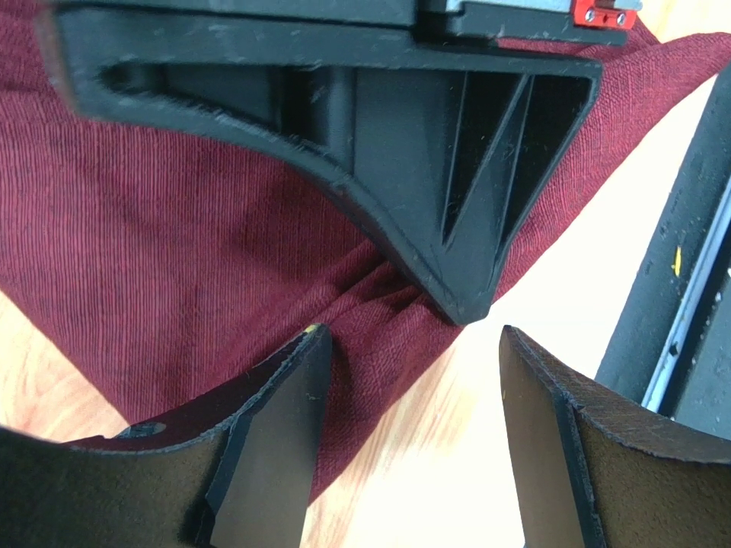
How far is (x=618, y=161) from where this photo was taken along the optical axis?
0.177 meters

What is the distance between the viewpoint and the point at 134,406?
16.0 centimetres

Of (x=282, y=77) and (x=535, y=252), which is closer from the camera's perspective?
(x=282, y=77)

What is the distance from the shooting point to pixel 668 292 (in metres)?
0.210

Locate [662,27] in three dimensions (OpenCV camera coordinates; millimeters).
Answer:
(126, -105, 197)

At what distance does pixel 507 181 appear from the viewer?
12.6 cm

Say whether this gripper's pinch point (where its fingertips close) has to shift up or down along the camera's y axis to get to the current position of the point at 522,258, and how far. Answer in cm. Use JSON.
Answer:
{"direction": "up", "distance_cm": 2.6}

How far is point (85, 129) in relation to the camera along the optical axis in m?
0.159

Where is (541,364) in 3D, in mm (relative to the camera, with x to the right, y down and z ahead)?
(40, 21, 108)

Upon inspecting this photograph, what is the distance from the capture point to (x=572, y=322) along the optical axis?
185 mm

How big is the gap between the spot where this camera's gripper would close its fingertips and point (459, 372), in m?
0.039

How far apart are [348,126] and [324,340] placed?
72 millimetres

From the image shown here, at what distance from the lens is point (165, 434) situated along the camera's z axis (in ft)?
0.245

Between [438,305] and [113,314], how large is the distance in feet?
0.329

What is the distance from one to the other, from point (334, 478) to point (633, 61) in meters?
0.178

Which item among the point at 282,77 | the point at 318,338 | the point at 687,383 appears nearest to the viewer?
the point at 282,77

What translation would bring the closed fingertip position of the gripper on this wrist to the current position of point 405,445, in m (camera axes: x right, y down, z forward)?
(-0.001, 0.041, 0.027)

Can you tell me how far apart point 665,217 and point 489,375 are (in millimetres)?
113

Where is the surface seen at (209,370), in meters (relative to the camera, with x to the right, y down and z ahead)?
(-0.050, 0.031, 0.164)

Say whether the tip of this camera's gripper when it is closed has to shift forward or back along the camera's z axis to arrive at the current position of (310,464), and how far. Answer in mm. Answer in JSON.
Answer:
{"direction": "back", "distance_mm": 24}

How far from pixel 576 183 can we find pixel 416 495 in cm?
12.6

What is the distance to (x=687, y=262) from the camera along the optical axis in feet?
0.698

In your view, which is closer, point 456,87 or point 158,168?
point 456,87

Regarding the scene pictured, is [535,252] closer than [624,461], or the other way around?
[624,461]

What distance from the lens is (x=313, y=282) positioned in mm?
168

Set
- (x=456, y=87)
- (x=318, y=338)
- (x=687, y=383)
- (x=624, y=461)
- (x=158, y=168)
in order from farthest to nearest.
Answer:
(x=687, y=383)
(x=158, y=168)
(x=318, y=338)
(x=456, y=87)
(x=624, y=461)
